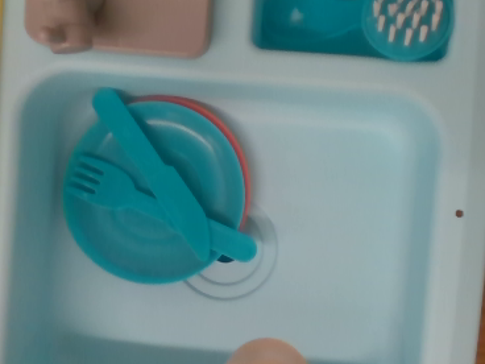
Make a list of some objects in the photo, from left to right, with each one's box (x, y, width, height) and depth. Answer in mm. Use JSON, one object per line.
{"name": "teal toy plate", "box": [63, 102, 182, 182], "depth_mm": 436}
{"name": "teal toy fork", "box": [67, 154, 190, 108], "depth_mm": 434}
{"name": "teal toy knife", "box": [92, 88, 119, 173], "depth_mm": 425}

